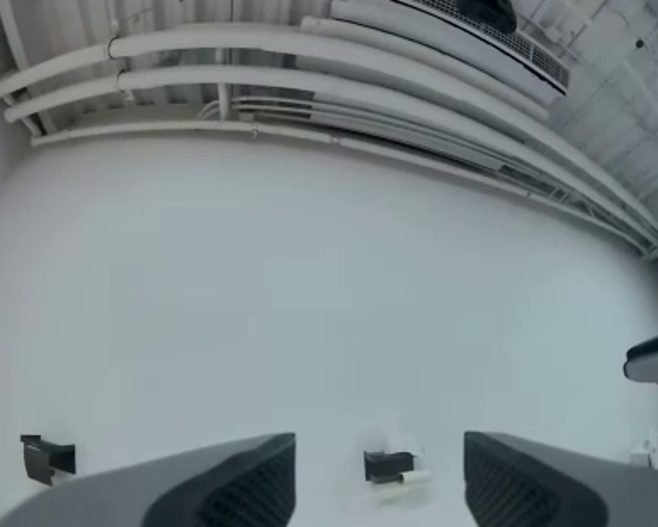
Give an estimate of the distance between the point at [500, 257] and the point at [403, 402]. [cm] Best guess: 92.4 cm.
Is the point at [437, 345] in front of the point at [453, 209], as seen from the camera? Reply YES or NO. YES.
how far away is the point at [500, 165] from the camera in this shot
[cm] It's about 136.5 cm away.
The point at [181, 419] and the point at [420, 124]: how much farther off is the second one in cm? Estimated 61.9 cm.
What is the depth value of the point at [403, 402] in cm? 72.7 cm from the camera.
Distance from the point at [453, 209] to the point at [181, 419] in cm? They're about 145.2 cm apart.
